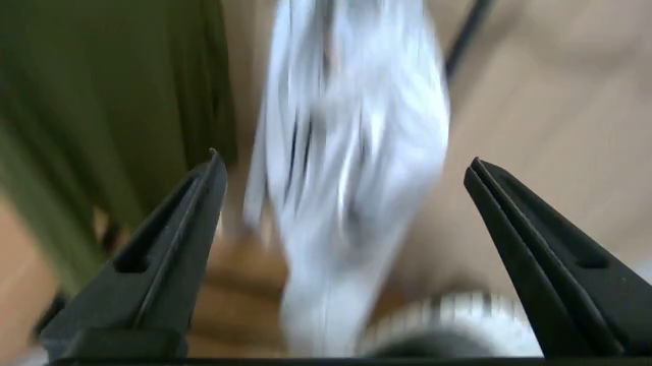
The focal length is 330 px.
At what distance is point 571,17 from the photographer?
0.596 meters

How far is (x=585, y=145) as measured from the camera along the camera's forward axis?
742 mm

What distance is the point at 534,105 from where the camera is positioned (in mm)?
730

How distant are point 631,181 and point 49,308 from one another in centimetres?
151.8

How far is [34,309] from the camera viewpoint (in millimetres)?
887

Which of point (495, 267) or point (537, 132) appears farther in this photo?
point (495, 267)

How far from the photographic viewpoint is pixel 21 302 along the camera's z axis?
0.892 metres

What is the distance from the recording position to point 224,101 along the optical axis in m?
0.805

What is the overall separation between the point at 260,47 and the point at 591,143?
763 millimetres

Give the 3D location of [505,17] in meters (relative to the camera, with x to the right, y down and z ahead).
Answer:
(0.337, -0.305, 0.607)

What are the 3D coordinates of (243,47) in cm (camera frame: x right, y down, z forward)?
(-17.0, -28.8, 70.2)

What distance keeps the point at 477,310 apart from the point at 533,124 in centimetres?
43.9

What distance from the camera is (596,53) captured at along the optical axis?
63.7cm

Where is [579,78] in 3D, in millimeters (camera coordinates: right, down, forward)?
(523, -212, 672)

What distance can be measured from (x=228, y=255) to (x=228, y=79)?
574 mm

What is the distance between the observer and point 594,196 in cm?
81.3

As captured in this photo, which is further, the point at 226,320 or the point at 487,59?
the point at 226,320

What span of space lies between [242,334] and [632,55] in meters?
1.120

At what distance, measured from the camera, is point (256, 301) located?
3.334 feet

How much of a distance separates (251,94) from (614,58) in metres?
0.756

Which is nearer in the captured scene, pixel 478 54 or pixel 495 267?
pixel 478 54
